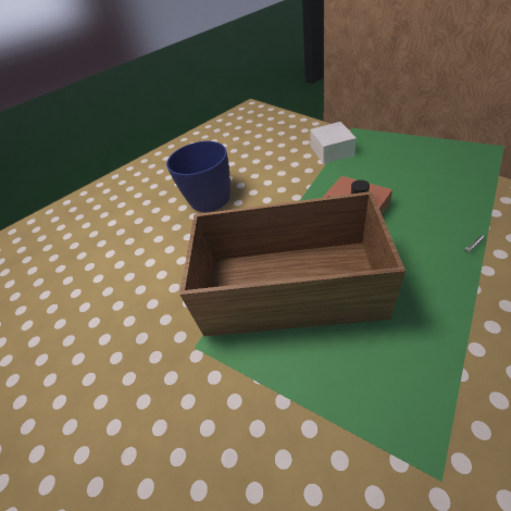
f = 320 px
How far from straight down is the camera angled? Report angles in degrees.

43 degrees

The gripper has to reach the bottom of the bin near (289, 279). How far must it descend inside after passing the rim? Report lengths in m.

0.084 m

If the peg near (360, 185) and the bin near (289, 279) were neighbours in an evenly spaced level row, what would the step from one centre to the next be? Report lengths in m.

0.164 m

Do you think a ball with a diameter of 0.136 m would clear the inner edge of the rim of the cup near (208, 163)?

No

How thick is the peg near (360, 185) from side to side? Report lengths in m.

0.025 m

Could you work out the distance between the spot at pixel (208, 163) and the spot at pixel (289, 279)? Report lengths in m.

0.336 m

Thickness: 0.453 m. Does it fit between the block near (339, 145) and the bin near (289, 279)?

No

